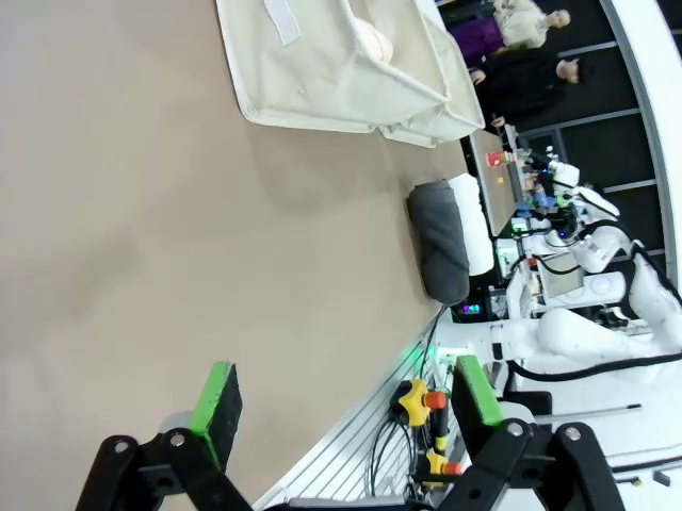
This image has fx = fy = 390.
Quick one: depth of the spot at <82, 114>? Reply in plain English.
Roughly 21 cm.
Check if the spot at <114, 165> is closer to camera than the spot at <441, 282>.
yes
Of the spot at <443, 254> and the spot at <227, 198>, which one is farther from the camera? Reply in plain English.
The spot at <443, 254>.
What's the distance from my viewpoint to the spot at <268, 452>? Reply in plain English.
It's roughly 30 cm from the lens.
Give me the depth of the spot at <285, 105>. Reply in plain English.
The camera is 34 cm from the spot at <285, 105>.
